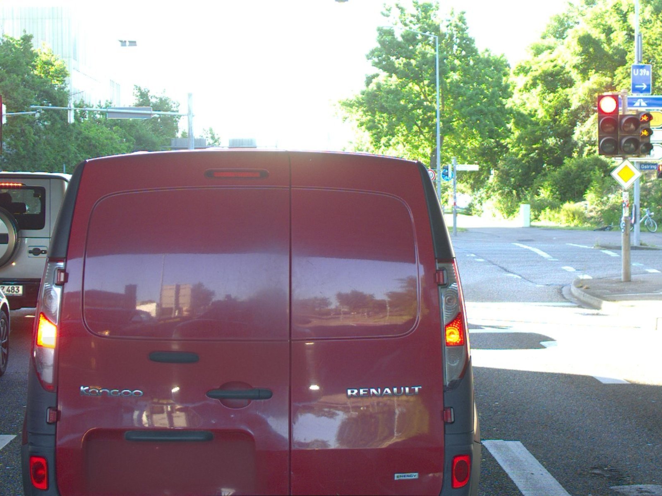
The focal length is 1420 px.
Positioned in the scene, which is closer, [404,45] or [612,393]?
[612,393]

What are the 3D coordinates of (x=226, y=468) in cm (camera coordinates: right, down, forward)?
(-38, 79, 509)

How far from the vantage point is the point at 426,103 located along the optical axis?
73.1 m

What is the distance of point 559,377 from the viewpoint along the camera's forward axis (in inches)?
519

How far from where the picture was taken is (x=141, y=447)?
5075 millimetres

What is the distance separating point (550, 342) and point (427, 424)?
38.1ft

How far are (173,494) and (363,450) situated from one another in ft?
2.28

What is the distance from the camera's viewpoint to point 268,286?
505 cm

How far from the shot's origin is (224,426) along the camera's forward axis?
5.04m

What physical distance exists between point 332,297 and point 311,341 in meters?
0.17

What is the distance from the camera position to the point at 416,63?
73.1 metres

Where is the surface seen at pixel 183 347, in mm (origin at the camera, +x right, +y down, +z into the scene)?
(-527, 355, 5077)

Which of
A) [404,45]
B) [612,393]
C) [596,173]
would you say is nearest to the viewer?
[612,393]

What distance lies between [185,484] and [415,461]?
83 centimetres

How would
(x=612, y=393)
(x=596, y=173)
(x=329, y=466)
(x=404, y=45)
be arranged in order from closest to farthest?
(x=329, y=466), (x=612, y=393), (x=404, y=45), (x=596, y=173)

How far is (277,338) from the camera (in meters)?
5.05

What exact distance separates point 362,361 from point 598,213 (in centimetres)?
6597

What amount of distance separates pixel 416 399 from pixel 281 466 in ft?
1.79

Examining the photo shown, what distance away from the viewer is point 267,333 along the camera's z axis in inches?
200

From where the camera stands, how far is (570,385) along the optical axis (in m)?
12.7

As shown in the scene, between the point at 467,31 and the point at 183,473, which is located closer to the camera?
the point at 183,473

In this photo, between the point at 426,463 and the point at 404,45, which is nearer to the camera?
the point at 426,463

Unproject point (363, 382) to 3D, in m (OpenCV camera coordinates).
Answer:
(0.12, 0.48, 5.11)
